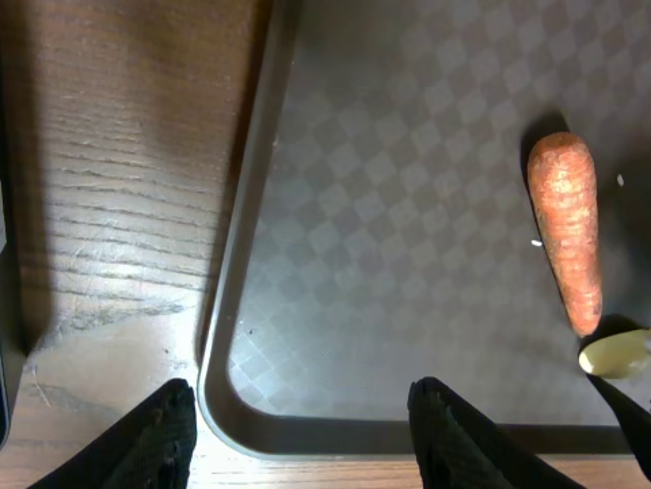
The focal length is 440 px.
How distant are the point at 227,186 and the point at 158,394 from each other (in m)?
0.114

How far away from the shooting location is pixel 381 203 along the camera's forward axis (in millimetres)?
204

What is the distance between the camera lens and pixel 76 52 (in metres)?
0.150

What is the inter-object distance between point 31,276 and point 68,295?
0.052 ft

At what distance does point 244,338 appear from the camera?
207mm

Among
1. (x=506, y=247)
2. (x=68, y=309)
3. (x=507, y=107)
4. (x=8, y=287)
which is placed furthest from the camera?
(x=506, y=247)

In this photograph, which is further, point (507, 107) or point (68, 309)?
point (507, 107)

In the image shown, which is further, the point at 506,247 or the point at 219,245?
the point at 506,247

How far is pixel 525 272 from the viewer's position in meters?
0.242

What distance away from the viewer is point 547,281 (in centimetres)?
24.9

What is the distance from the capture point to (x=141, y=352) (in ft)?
0.644

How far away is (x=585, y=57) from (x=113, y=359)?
0.256 meters

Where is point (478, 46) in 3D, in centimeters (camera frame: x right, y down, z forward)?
(6.5, -8.4, 19.2)

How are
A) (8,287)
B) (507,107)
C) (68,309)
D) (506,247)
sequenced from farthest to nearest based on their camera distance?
(506,247) → (507,107) → (68,309) → (8,287)

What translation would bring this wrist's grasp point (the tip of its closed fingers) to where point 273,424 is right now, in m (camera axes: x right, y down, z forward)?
(-0.020, 0.058, 0.129)

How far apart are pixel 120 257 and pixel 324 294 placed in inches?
3.66

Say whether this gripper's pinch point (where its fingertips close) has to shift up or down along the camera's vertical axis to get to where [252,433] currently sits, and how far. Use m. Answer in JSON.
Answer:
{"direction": "down", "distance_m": 0.061}

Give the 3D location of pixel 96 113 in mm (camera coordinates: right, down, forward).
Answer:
(-85, -49, 158)

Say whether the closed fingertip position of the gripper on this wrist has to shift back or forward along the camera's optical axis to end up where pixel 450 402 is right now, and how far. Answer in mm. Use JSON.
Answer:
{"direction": "back", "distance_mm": 17}

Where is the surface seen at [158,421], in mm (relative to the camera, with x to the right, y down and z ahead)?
(-30, 31, 76)

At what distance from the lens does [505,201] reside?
223 millimetres

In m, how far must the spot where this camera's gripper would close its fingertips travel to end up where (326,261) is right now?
0.114

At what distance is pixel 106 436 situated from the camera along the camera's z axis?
0.068 m

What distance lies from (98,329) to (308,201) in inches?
4.25

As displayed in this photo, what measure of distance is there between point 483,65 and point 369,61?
0.174ft

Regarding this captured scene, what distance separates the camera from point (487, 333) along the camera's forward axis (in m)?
0.250

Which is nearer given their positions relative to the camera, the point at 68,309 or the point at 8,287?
the point at 8,287
